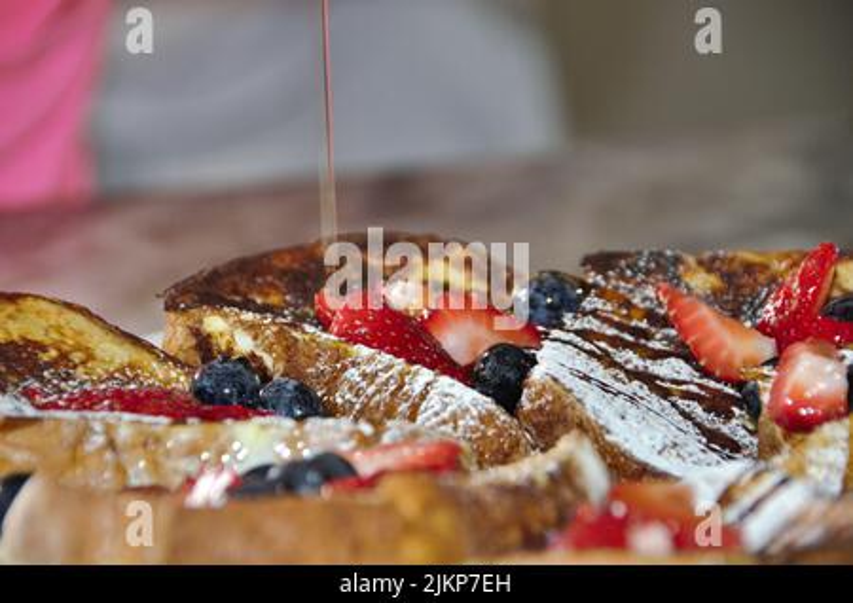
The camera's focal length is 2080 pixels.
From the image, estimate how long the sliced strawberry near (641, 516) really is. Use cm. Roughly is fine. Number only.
3
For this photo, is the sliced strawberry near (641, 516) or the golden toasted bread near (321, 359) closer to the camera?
sliced strawberry
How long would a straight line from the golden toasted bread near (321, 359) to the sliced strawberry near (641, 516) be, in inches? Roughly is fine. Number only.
6
